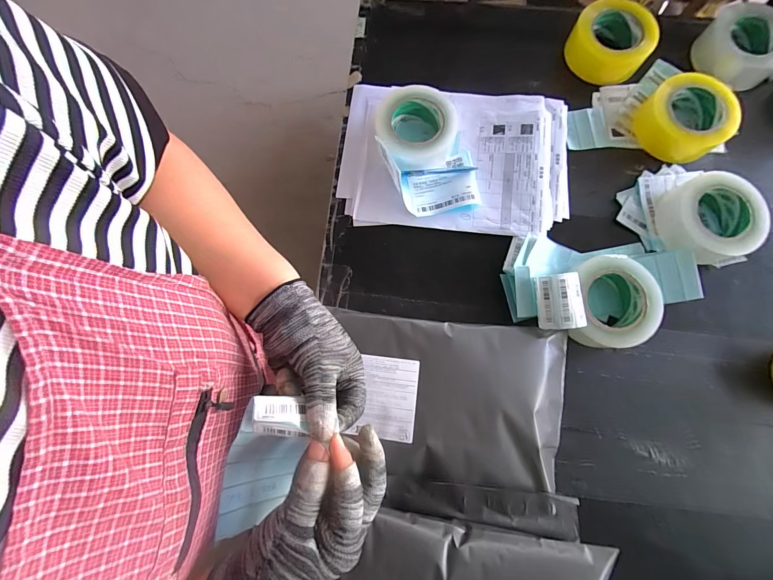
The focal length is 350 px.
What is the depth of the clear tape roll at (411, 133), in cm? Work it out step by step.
Edge pixels: (416, 85), (416, 170)
True size ≈ 13.2 cm
Apparent size = 170 - 85 = 85 px
Depth = focal length × true size / apparent size = 350 × 13.2 / 85 = 54.4 cm
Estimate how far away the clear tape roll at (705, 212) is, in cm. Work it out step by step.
Edge pixels: (654, 219), (771, 219)
True size ≈ 16.8 cm
Apparent size = 771 - 654 = 117 px
Depth = focal length × true size / apparent size = 350 × 16.8 / 117 = 50.3 cm
